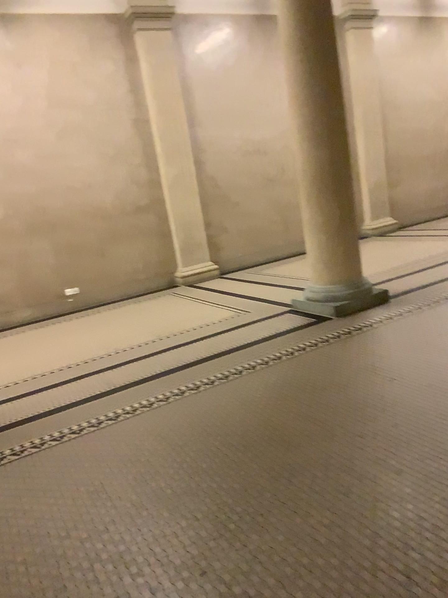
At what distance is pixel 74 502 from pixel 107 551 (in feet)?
1.52

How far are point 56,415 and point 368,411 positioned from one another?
2159 mm

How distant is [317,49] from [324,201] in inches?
54.7

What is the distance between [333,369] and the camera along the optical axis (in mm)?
3574

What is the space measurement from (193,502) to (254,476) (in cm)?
32

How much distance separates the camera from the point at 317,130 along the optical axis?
4.73 metres

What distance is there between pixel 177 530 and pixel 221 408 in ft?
3.77

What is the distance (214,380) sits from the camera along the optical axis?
3.74 metres

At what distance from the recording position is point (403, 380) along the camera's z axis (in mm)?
3207

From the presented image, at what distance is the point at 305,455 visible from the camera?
2.54m

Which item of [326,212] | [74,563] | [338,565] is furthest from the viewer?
[326,212]

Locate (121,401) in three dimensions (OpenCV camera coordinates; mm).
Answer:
(-741, 797, 3619)

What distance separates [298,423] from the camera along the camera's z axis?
288 cm

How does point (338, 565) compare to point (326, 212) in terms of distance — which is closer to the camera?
point (338, 565)

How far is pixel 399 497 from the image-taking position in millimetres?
2100

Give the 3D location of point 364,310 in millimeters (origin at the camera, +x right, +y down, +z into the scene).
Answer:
(1369, 177, 4816)

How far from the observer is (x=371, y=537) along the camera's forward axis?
1904 millimetres

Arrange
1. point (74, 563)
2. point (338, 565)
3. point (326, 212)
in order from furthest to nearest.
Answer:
1. point (326, 212)
2. point (74, 563)
3. point (338, 565)

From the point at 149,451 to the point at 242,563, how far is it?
1.08 m

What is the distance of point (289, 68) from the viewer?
15.4 ft

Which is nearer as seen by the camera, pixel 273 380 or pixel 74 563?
pixel 74 563

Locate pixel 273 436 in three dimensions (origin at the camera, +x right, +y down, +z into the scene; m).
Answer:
(0.28, 0.81, 2.78)
